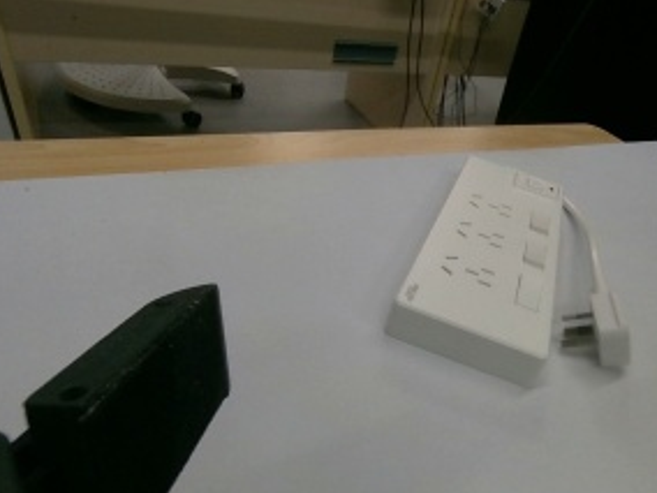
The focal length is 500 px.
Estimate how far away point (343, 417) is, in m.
0.234
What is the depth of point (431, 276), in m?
0.288
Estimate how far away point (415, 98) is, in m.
1.718
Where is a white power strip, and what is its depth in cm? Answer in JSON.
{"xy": [475, 302], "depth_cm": 27.9}
